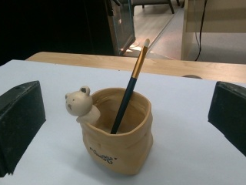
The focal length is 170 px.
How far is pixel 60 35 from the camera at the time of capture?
148.0 centimetres

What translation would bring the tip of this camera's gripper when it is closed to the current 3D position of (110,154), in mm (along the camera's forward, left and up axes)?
(56, 18, -56)

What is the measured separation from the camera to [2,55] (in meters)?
1.103

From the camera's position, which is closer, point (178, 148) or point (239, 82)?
point (178, 148)

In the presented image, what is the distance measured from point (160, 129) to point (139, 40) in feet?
6.977

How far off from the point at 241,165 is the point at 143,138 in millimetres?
116

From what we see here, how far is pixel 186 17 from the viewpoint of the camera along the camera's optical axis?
130.8cm

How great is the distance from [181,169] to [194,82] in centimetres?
17.0

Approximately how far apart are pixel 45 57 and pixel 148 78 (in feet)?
1.306

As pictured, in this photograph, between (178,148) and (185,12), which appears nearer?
(178,148)

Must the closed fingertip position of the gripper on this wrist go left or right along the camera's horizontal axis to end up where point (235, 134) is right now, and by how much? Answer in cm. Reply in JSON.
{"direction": "right", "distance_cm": 4.7}

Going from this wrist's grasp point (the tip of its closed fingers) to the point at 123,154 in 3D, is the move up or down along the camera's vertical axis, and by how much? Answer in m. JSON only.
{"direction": "down", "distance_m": 0.054}

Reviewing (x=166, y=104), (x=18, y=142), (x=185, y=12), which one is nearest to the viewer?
(x=18, y=142)

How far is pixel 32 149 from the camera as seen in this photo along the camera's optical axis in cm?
24.2

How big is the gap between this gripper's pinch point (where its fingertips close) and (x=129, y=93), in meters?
0.073

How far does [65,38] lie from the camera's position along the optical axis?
147.0cm

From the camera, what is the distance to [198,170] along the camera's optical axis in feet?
0.616

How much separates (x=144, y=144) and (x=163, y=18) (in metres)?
2.962

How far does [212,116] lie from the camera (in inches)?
3.64

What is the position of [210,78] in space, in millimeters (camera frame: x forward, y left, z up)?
(345, -177, 29)

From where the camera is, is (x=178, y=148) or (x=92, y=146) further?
(x=178, y=148)

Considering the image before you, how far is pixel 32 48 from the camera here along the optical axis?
4.290 ft

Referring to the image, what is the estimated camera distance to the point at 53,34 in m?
1.429

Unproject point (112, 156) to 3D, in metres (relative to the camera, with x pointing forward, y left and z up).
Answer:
(0.170, 0.011, -0.065)

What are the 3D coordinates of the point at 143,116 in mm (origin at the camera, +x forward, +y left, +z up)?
(193, -23, -27)

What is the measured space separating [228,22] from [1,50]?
1.597m

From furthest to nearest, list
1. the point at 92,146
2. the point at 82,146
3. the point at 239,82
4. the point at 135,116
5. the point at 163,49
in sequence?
the point at 163,49, the point at 239,82, the point at 82,146, the point at 135,116, the point at 92,146
